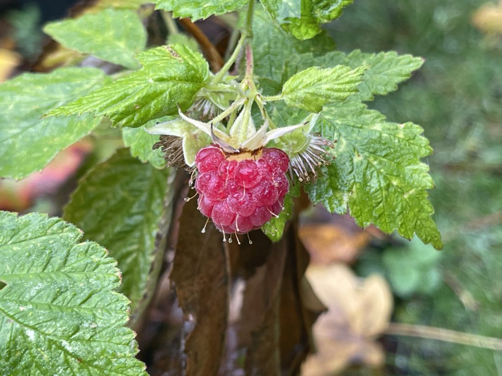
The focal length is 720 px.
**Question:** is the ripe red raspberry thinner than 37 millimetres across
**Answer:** Yep

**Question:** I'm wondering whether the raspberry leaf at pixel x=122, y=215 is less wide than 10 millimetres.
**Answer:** Nope

